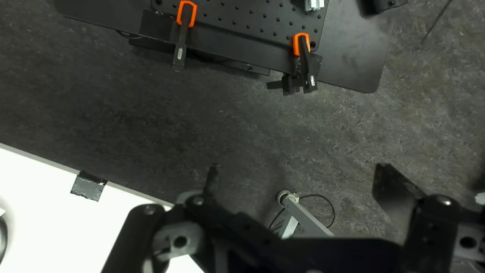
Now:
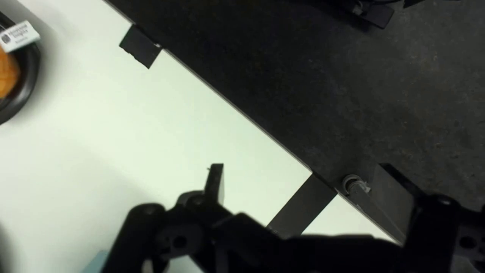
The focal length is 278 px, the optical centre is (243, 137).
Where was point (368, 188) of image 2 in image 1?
[297, 198]
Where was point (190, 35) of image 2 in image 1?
[109, 116]
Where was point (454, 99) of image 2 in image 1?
[335, 110]
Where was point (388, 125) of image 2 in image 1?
[296, 143]
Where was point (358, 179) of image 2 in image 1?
[288, 193]
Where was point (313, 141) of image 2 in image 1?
[244, 174]
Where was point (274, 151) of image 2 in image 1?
hidden
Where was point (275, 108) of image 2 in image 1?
[204, 157]
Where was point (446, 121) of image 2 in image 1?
[335, 128]
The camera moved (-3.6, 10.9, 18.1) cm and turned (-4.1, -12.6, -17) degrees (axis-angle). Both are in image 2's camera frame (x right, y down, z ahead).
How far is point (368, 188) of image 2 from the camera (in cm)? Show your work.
In image 1: (297, 198)
Lens distortion: small
Corrected for the turn = (297, 198) rotated by (4.1, 12.6, 17) degrees = (343, 204)
Parallax in x = 343 - 368 = -25 px
Pixels from centre = 343 - 243 = 100 px
Depth = (focal length * move right - pixels from centre * move ahead) / parallax = (278 * (-3.6) - 100 * 18.1) / (-25) = (-1000.8 - 1810) / (-25) = -2810.8 / (-25) = 112.4 cm
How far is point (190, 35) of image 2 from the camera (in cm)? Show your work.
In image 1: (109, 116)
Lens distortion: small
Corrected for the turn = (109, 116) rotated by (4.1, 12.6, 17) degrees = (190, 71)
Parallax in y = 71 - 35 = 36 px
Pixels from centre = 71 - 137 = -66 px
Depth = (focal length * move down - pixels from centre * move ahead) / parallax = (278 * 10.9 - (-66) * 18.1) / 36 = (3030.2 - (-1194.6)) / 36 = 4224.8 / 36 = 117.4 cm
